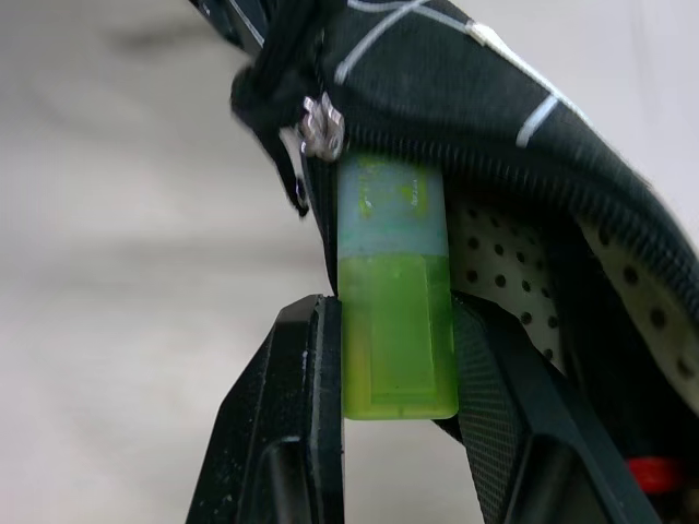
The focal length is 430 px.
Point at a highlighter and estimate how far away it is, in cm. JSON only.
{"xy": [393, 317], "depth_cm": 8.7}
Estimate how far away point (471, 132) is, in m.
0.081
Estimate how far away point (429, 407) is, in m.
0.084
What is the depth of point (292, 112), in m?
0.092
